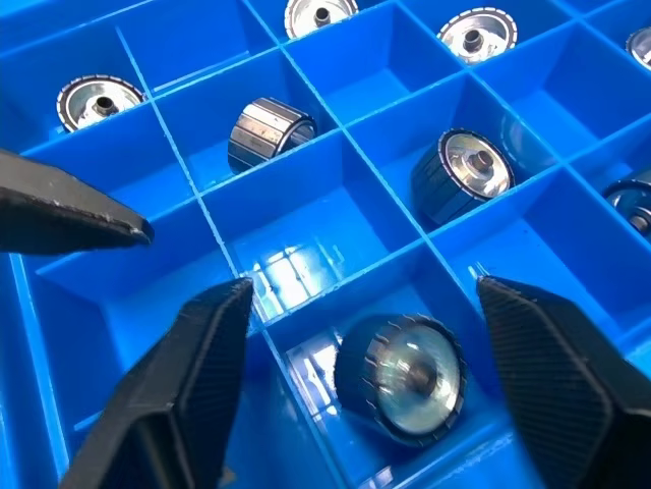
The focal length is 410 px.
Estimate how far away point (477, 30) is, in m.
0.171
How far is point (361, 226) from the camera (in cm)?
16.3
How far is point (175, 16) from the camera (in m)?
0.174
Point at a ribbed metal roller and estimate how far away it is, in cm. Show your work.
Position in the image: (399, 366)
Edge pixels: (381, 431), (422, 316)
Size in pixels = sqrt((422 - 381)^2 + (431 - 316)^2) = 122 px
Actual size: about 3.3 cm
Distance = focal length * actual size / size in pixels = 410 * 3.3 / 122 = 11.1 cm
